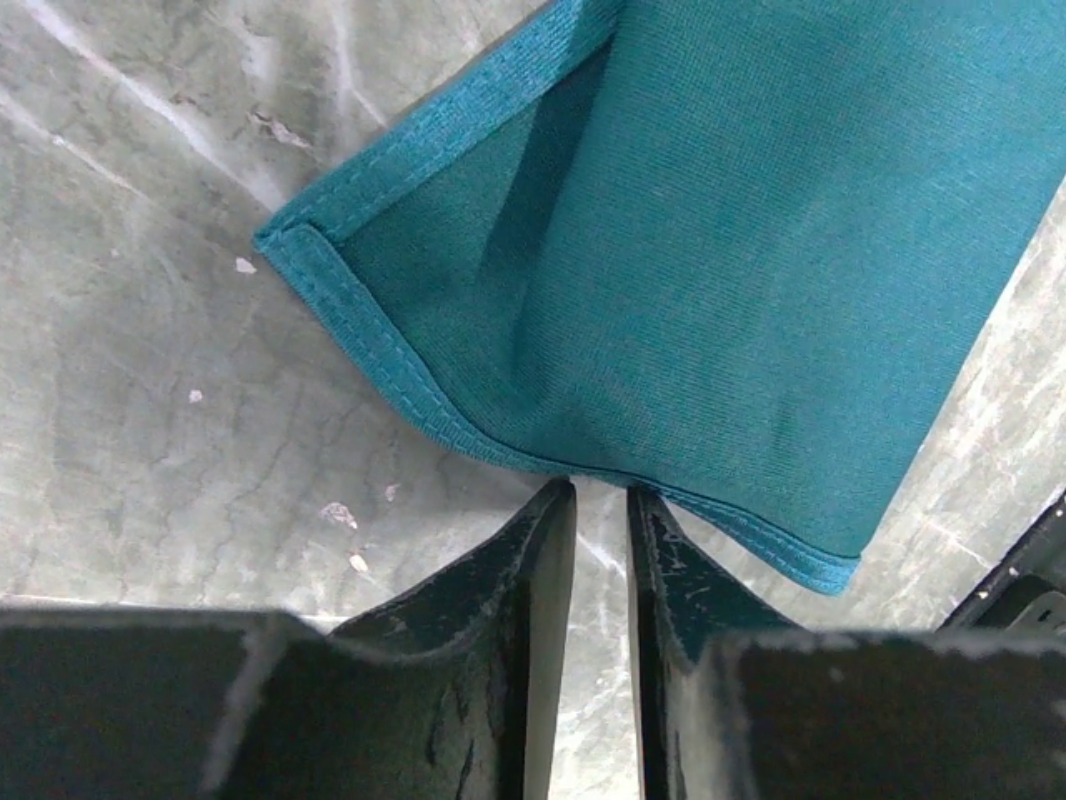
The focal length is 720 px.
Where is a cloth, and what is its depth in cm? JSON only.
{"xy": [655, 262], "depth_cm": 10.6}
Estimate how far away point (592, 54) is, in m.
0.11
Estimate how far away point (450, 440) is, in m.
0.12
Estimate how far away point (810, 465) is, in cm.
13.0
